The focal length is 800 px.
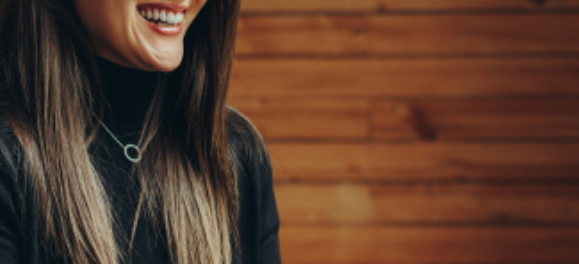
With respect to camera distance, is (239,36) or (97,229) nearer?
(97,229)

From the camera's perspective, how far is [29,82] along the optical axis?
1047mm

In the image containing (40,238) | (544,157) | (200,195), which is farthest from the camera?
(544,157)

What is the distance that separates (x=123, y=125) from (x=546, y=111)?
4.83 feet

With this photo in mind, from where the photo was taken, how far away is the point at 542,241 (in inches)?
88.8

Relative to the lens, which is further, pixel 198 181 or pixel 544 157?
pixel 544 157

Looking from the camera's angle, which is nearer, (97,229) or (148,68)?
(97,229)

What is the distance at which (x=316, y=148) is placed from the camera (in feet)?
7.66

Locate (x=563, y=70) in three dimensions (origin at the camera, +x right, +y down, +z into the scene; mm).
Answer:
(785, -176, 2244)

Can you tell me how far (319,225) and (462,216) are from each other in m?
0.41

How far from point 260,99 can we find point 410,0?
52 centimetres

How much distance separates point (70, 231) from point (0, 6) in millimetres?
337

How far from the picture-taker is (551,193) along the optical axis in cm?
225

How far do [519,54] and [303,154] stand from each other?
0.69 meters

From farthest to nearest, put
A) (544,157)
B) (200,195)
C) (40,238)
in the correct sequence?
(544,157)
(200,195)
(40,238)

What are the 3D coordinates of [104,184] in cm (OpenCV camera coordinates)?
(-24, 7, 107)

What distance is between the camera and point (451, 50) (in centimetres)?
229

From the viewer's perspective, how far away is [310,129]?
2340 millimetres

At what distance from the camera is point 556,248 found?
2249mm

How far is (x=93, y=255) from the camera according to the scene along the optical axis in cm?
97

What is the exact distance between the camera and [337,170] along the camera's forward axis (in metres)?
2.33

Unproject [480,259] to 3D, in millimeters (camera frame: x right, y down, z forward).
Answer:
(551, 368, 2267)

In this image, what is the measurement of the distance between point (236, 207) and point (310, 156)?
114 cm
